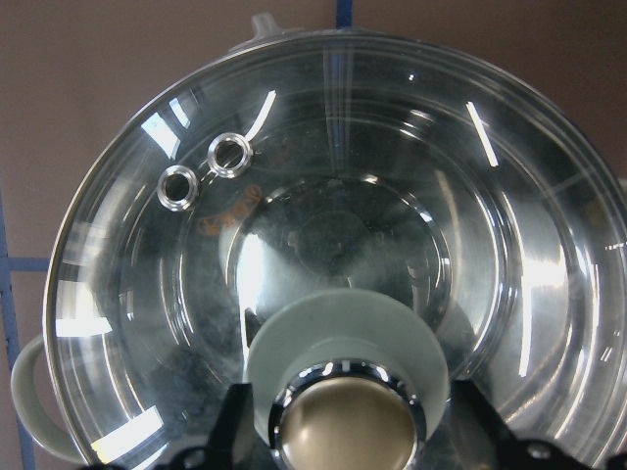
Let me know the depth of the spot at pixel [249, 27]. Report lengths in cm.
28.7 cm
Quick one: depth of the spot at pixel [240, 266] (cm)?
26.9 cm
Hey, which is nearer the camera, the spot at pixel [335, 34] or the spot at pixel [296, 90]?
the spot at pixel [335, 34]
What's the distance to the spot at pixel [150, 203] from the camera position (cm)?
19.8 cm
Is the spot at pixel [452, 297] nearer the camera than the spot at pixel [365, 43], or is it the reverse?
the spot at pixel [365, 43]
Not the pixel distance, the real one: how far is the spot at pixel [150, 203] from the spot at pixel [249, 27] (cm)?
15.0 cm
